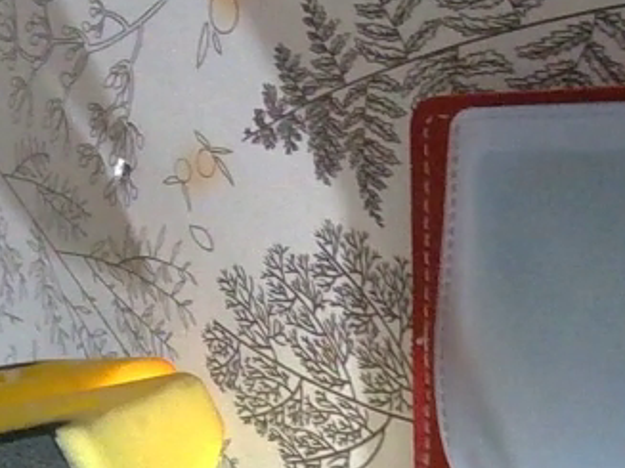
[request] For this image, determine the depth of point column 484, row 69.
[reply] 4.8in
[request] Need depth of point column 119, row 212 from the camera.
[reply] 7.8in
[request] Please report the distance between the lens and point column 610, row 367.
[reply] 4.1in
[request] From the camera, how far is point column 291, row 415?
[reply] 6.3in
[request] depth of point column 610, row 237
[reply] 4.0in
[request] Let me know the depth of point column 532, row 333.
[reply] 4.4in
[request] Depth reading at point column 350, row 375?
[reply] 5.8in
